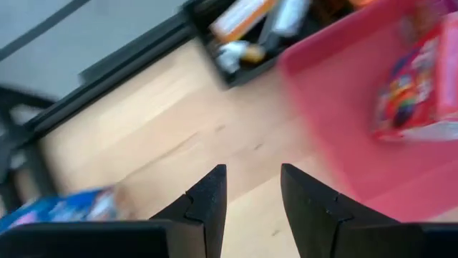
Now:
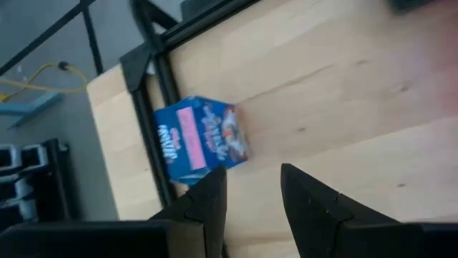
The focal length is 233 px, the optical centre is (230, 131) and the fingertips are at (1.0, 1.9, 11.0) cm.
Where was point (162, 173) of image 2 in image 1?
out of view
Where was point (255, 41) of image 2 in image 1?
[128, 118]
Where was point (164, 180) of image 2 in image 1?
out of view
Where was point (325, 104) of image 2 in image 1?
[198, 169]
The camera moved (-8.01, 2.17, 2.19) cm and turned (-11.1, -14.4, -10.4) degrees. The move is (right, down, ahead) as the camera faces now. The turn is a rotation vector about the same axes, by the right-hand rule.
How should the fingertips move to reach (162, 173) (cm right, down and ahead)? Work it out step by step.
Match in image 1: out of view, so can't triangulate
Depth ~ 34.3 cm
Right of the camera ~ -10.2 cm
Down from the camera ~ 6.2 cm
From the fingertips = (right, down, depth) - fingertips = (-10.2, 6.2, 34.3) - (1.0, 1.9, 11.0) = (-11.2, 4.3, 23.3) cm
Between the fingers? no
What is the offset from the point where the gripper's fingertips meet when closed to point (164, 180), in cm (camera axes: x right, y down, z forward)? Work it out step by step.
Match in image 1: out of view, so can't triangulate
Depth ~ 34.2 cm
Right of the camera = (x - centre x) * depth / focal length = (164 - 230) * 34.2 / 233 = -9.7 cm
Down from the camera = (y - centre y) * depth / focal length = (180 - 131) * 34.2 / 233 = 7.2 cm
From the fingertips = (right, down, depth) - fingertips = (-9.7, 7.2, 34.2) - (1.0, 1.9, 11.0) = (-10.7, 5.3, 23.2) cm
Between the fingers? no
